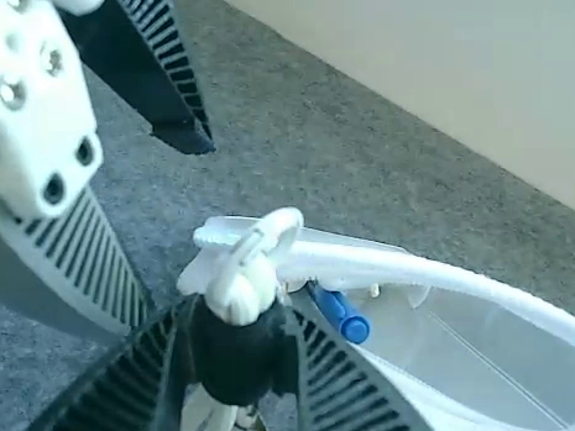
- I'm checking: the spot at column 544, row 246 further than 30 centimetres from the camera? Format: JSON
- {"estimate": true}
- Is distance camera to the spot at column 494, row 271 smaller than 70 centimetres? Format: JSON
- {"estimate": true}
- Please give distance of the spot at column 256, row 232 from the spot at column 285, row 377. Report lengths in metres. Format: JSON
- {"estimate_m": 0.032}
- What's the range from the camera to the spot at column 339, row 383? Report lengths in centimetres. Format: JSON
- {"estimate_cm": 9.7}
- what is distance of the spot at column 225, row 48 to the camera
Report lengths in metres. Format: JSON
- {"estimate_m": 0.511}
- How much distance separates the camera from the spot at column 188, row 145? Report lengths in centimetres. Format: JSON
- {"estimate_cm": 18.4}
